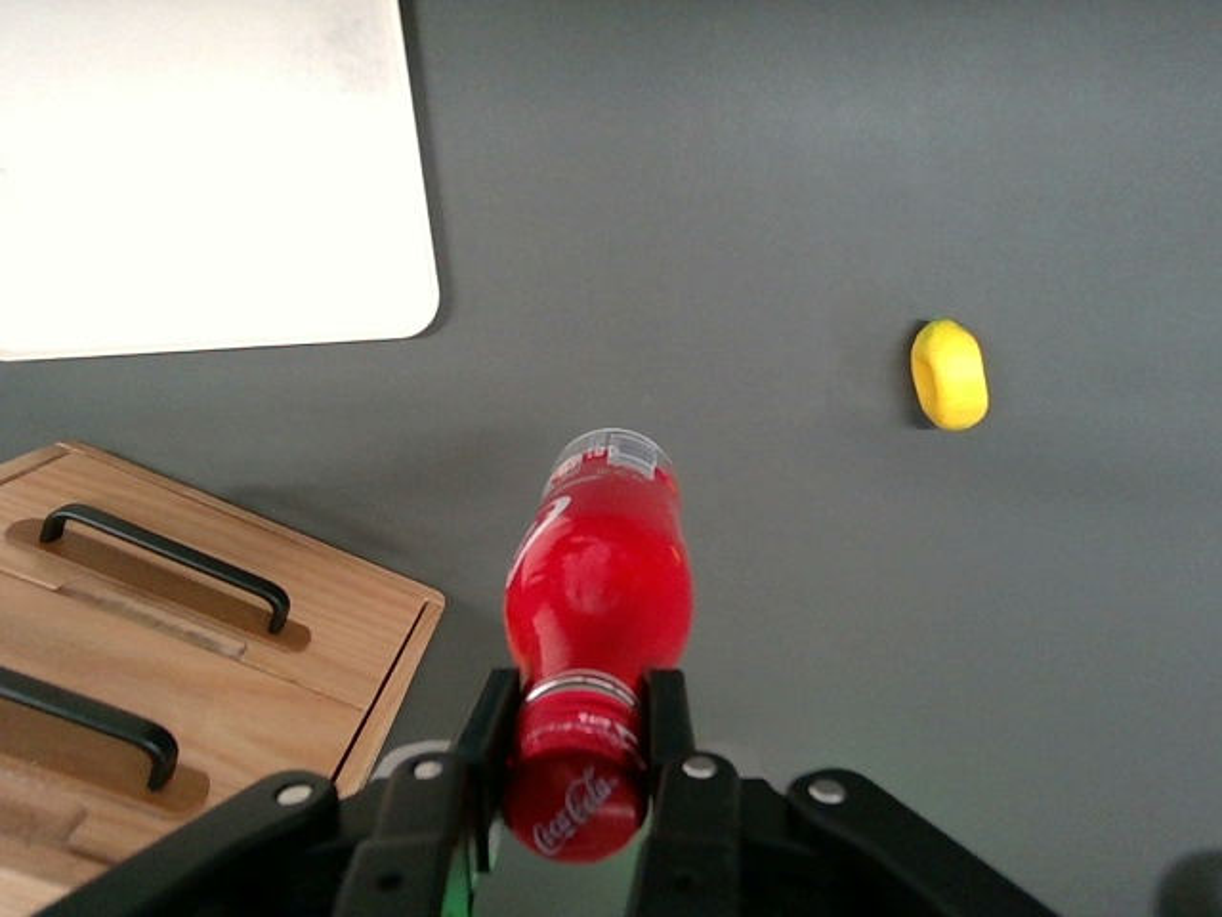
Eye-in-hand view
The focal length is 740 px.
**Question:** If the bottle near (600, 577) is struck on the side facing away from the yellow lemon near (948, 363), which way does it get knocked from the camera's view, right or left?
**Answer:** right

**Question:** Suppose the yellow lemon near (948, 363) is pushed on its right side, camera view. Does it slide toward the bottle near (600, 577)?
**Answer:** yes

**Question:** If you set aside whichever of the yellow lemon near (948, 363) and the bottle near (600, 577) is farther from the camera, is the bottle near (600, 577) what remains?
**Answer:** yes

**Question:** A rope from the camera is just long enough to reach the yellow lemon near (948, 363). Would it reach the bottle near (600, 577) too?
**Answer:** yes

